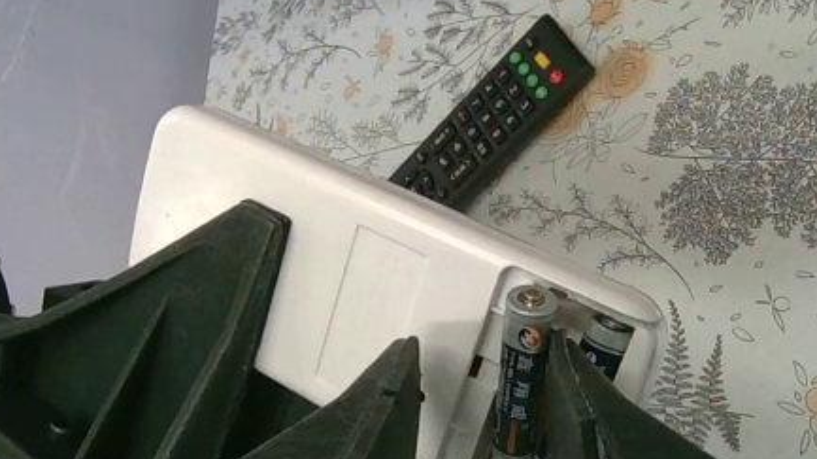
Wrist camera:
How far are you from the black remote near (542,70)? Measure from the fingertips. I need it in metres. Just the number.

0.265

